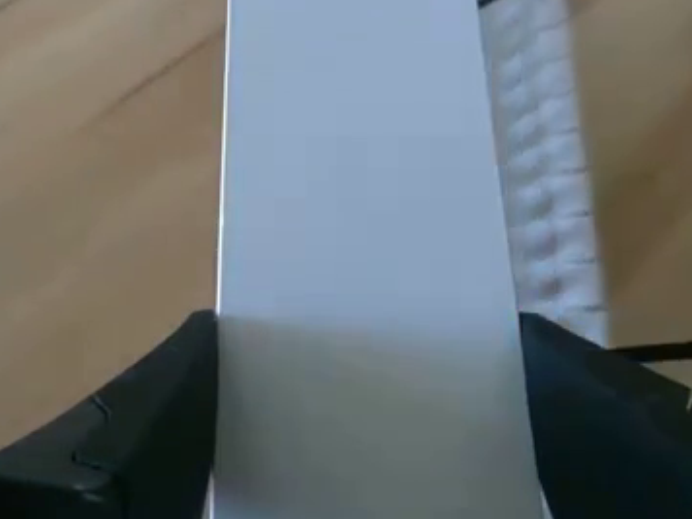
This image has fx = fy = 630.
camera range to the point at (x=18, y=70):
22.6 centimetres.
closest between the point at (x=105, y=449) and the point at (x=302, y=210):
The point at (x=105, y=449).
the point at (x=18, y=70) → the point at (x=488, y=451) length:
21.9 centimetres.
